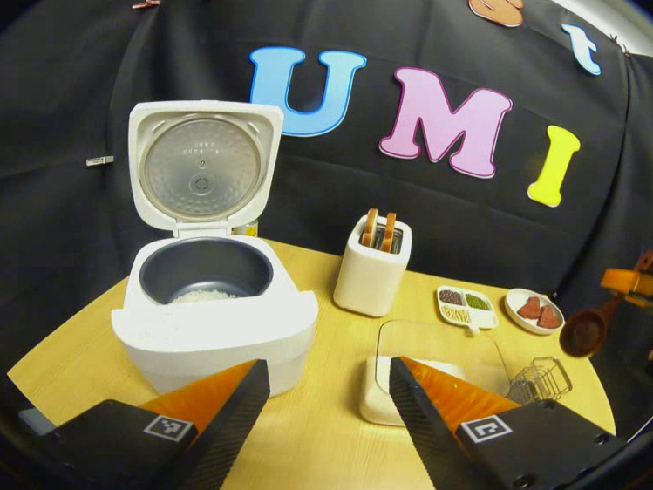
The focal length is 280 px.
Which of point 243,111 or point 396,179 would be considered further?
point 396,179

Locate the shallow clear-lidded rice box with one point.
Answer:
(434, 363)

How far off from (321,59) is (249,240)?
1.903ft

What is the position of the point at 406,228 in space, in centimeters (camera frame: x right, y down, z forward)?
(18.3, -4.1, 61.6)

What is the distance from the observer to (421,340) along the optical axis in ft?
1.576

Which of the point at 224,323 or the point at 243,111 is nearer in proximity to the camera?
the point at 224,323

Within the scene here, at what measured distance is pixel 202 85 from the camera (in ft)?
2.103

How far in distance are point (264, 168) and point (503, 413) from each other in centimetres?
46.3

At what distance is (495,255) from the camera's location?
757mm

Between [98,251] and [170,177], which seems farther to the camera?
[98,251]

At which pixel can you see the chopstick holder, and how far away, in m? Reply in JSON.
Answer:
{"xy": [371, 275], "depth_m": 0.503}

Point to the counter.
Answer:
(308,450)

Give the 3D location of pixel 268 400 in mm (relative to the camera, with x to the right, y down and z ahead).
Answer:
(-85, 261, 346)

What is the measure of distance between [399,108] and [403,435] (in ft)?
2.619

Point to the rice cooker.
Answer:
[212,302]

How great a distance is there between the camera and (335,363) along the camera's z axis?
0.437 m

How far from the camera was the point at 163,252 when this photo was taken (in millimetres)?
399

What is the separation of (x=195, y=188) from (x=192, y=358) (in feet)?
1.028

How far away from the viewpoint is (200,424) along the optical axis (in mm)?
76

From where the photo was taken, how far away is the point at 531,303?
60.5 centimetres

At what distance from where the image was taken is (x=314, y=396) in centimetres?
36.8
